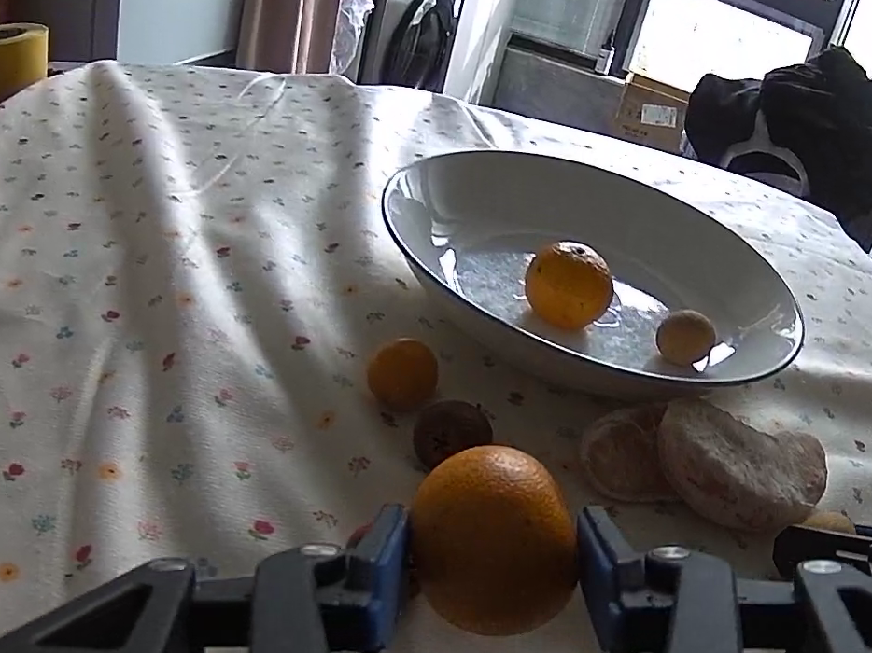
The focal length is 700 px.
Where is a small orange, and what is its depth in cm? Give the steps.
Location: (403, 368)
Edges: (402, 338), (402, 410)
Apparent span = 410 - 338 = 72 px
Real span ≈ 2.6 cm
Depth = focal length * real span / apparent span = 700 * 2.6 / 72 = 25.3 cm
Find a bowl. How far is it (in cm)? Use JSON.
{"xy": [466, 215], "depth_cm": 35.2}
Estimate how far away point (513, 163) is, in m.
0.382
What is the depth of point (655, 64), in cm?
271.0
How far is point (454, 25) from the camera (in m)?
2.031
